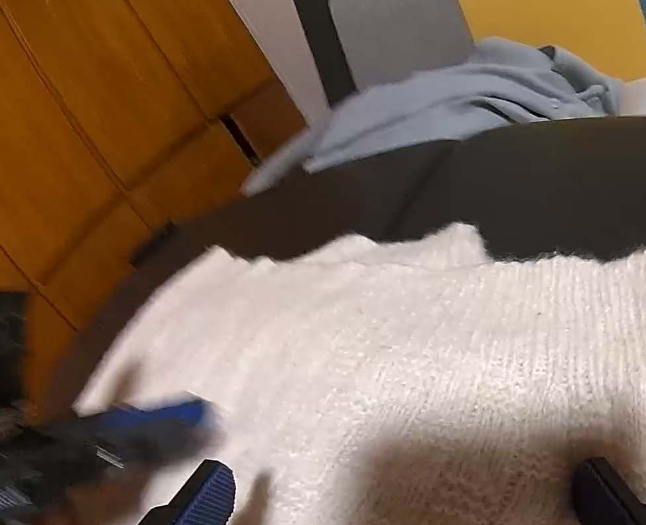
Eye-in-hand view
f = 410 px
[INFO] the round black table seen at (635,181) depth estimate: 20.8 cm
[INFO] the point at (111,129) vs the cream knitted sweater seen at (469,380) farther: the point at (111,129)
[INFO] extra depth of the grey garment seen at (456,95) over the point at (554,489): 58.9 cm
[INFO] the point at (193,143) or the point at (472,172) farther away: the point at (193,143)
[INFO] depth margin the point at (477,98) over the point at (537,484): 54.7 cm
